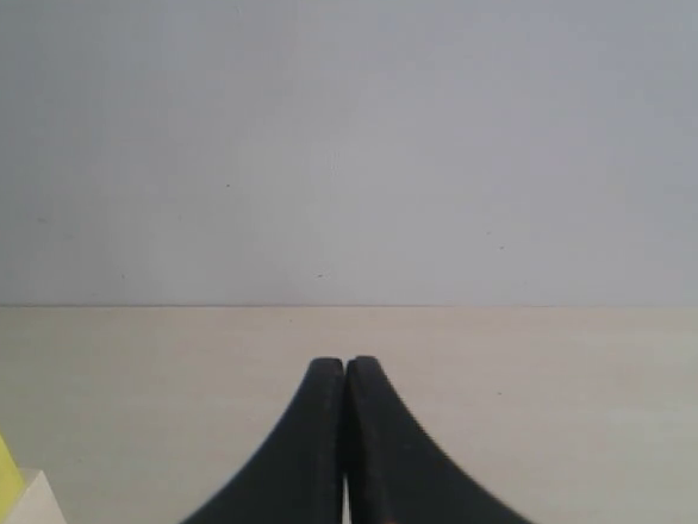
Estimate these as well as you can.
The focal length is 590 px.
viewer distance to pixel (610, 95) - 56.4 centimetres
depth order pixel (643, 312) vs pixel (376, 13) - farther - pixel (643, 312)
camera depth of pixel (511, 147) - 60.1 centimetres
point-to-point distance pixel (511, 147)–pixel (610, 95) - 10.0 centimetres
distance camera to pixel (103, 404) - 60.3 centimetres
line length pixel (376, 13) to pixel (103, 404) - 47.1 centimetres
